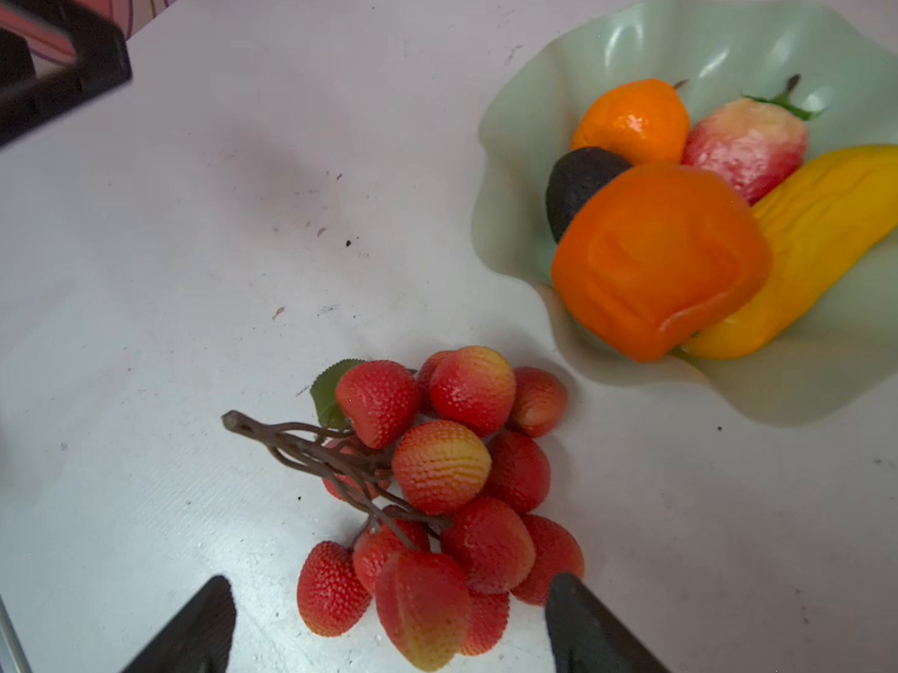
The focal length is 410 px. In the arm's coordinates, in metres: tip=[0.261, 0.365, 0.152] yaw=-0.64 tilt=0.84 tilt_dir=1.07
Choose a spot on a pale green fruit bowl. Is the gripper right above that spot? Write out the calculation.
Pale green fruit bowl: pixel (725, 39)
Going straight down, the gripper lands at: (408, 570)
Offset right in the picture: about 0.188 m
Offset up in the picture: about 0.260 m
Picture right, in the arm's axes = (cos(yaw), sin(yaw)) = (cos(-0.64), sin(-0.64)) = (0.802, -0.597)
Picture up, in the arm's axes = (-sin(yaw), cos(yaw)) = (0.597, 0.802)
Move = offset right * picture right + offset up * picture up = 0.188 * (0.802, -0.597) + 0.260 * (0.597, 0.802) = (0.306, 0.096) m
Target = tip + move = (0.261, 0.365) + (0.306, 0.096) = (0.567, 0.461) m
Distance to move = sqrt(0.306^2 + 0.096^2) = 0.321 m
Lined up (within 0.02 m)? 0.321 >= 0.02, so no
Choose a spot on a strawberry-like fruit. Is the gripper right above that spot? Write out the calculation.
Strawberry-like fruit: pixel (740, 148)
Going straight down, the gripper lands at: (408, 570)
Offset right in the picture: about 0.179 m
Offset up in the picture: about 0.190 m
Picture right, in the arm's axes = (cos(yaw), sin(yaw)) = (cos(-0.64), sin(-0.64)) = (0.802, -0.597)
Picture up, in the arm's axes = (-sin(yaw), cos(yaw)) = (0.597, 0.802)
Move = offset right * picture right + offset up * picture up = 0.179 * (0.802, -0.597) + 0.190 * (0.597, 0.802) = (0.257, 0.046) m
Target = tip + move = (0.261, 0.365) + (0.257, 0.046) = (0.518, 0.411) m
Distance to move = sqrt(0.257^2 + 0.046^2) = 0.261 m
Lined up (within 0.02 m)? 0.261 >= 0.02, so no
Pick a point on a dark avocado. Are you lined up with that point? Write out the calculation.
Dark avocado: pixel (574, 180)
Going straight down, the gripper lands at: (408, 570)
Offset right in the picture: about 0.094 m
Offset up in the picture: about 0.181 m
Picture right, in the arm's axes = (cos(yaw), sin(yaw)) = (cos(-0.64), sin(-0.64)) = (0.802, -0.597)
Picture up, in the arm's axes = (-sin(yaw), cos(yaw)) = (0.597, 0.802)
Move = offset right * picture right + offset up * picture up = 0.094 * (0.802, -0.597) + 0.181 * (0.597, 0.802) = (0.183, 0.089) m
Target = tip + move = (0.261, 0.365) + (0.183, 0.089) = (0.444, 0.454) m
Distance to move = sqrt(0.183^2 + 0.089^2) = 0.203 m
Lined up (within 0.02 m)? 0.203 >= 0.02, so no
